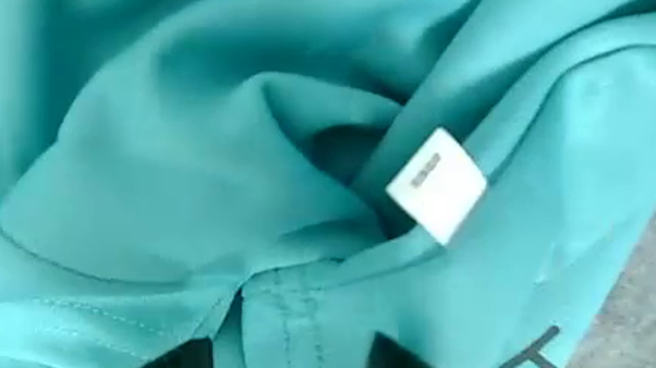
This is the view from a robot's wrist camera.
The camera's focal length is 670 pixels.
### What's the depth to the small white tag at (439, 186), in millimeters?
roughly 123 millimeters

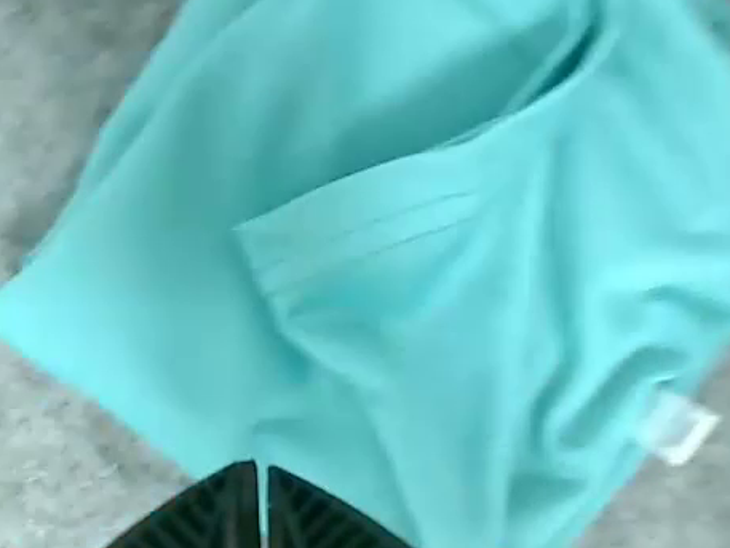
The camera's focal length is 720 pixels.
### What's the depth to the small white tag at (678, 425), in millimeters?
roughly 195 millimeters

